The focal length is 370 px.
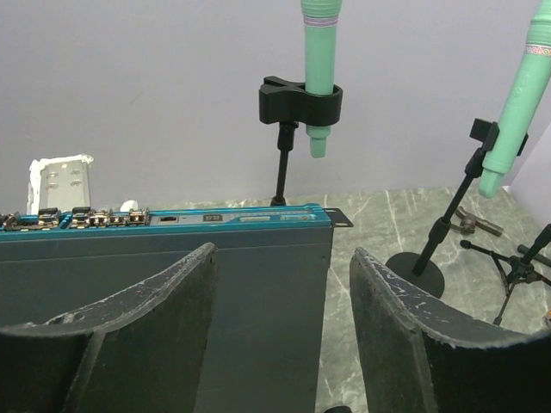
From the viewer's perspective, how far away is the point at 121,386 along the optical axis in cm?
6.9

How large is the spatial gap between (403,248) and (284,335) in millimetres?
443

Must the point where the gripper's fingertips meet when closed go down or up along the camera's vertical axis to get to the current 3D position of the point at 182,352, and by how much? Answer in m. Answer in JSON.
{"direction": "down", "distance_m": 0.022}

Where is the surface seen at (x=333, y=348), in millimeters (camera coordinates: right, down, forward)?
(87, 211, 546)

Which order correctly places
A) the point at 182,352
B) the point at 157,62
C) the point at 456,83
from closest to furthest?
1. the point at 182,352
2. the point at 157,62
3. the point at 456,83

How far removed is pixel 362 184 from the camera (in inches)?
32.31

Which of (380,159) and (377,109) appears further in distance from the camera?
(380,159)

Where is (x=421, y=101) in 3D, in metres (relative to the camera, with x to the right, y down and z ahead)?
(0.285, -0.206, 0.706)

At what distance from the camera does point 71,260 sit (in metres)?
0.285

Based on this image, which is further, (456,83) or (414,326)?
(456,83)

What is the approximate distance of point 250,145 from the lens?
2.304 ft

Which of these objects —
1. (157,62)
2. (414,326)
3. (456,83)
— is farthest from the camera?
(456,83)

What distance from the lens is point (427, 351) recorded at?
6.1cm

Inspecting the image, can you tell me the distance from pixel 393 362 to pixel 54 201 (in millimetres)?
343

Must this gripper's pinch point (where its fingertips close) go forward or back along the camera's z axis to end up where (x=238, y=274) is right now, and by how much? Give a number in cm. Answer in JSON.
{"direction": "forward", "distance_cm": 16.3}

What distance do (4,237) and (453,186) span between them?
87.8cm

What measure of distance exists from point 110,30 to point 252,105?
235 mm

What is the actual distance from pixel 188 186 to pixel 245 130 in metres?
0.161

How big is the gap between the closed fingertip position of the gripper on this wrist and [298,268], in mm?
175

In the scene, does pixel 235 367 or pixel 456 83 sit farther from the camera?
pixel 456 83

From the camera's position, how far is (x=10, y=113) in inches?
22.99

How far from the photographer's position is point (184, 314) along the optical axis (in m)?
0.105

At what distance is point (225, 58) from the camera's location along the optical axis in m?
0.590

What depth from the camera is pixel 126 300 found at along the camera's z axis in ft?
0.297

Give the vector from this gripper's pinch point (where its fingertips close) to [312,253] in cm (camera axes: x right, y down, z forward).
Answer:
(2.8, 2.2, 16.8)

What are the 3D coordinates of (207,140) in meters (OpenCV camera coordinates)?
(-0.122, -0.118, 0.678)

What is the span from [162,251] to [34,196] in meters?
0.155
